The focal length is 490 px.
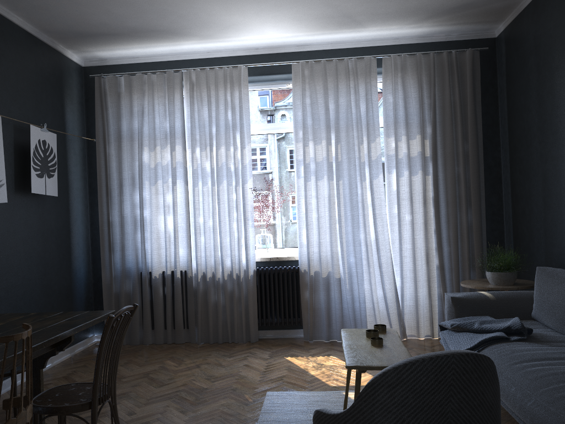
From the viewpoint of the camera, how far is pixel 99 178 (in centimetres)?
503

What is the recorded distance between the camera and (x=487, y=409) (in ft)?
4.77

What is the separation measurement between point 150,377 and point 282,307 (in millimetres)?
1500

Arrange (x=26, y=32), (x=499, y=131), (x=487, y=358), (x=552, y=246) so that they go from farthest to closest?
1. (x=499, y=131)
2. (x=26, y=32)
3. (x=552, y=246)
4. (x=487, y=358)

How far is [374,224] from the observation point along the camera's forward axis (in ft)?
15.6

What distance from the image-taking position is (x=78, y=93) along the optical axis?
5.12m

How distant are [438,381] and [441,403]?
0.22 ft

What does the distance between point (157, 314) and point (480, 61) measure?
414 centimetres

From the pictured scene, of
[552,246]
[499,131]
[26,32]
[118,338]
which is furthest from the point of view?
[499,131]

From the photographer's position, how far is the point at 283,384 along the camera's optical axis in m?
3.60

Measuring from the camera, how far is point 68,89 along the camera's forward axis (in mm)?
4923

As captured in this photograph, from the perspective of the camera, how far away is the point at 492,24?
15.4 feet

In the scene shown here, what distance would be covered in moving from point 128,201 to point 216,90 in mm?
1452

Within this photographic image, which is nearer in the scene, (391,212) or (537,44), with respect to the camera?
(537,44)

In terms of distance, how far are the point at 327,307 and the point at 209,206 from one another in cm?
155

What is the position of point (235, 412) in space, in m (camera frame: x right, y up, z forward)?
(-0.30, -1.22, 3.11)

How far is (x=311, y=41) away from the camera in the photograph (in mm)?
4924

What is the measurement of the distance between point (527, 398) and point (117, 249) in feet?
13.3

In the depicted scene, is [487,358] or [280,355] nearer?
[487,358]

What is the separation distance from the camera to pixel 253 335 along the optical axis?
4.88m

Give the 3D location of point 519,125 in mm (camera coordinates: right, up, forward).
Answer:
(2147, 858, 4433)

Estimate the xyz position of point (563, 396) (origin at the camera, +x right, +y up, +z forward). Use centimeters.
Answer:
(119, -75, 208)

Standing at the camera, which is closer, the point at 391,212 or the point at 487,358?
the point at 487,358
